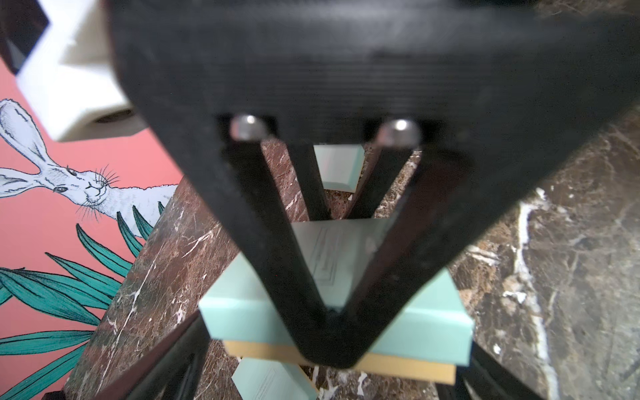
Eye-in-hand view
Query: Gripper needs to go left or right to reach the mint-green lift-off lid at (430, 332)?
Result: right
